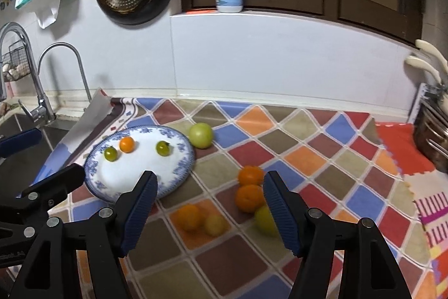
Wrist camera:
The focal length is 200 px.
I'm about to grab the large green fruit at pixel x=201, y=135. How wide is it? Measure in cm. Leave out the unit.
4.7
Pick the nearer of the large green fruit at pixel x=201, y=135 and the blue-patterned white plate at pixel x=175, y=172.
blue-patterned white plate
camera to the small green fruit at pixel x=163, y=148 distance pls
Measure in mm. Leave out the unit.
356
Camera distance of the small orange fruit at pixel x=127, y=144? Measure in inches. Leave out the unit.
14.3
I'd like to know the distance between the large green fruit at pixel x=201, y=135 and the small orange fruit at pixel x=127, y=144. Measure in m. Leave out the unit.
0.149
